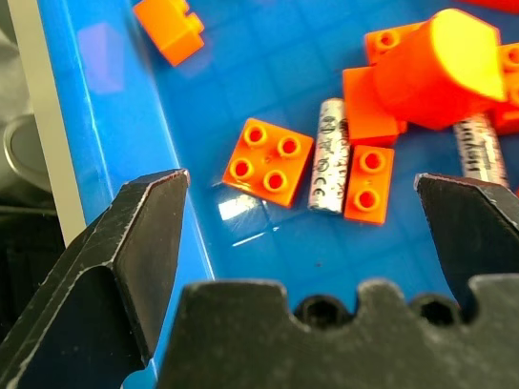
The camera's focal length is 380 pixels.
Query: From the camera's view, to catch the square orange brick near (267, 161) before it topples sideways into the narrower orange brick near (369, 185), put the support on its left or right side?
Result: right
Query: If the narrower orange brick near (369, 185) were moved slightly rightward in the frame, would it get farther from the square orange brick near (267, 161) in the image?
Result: yes
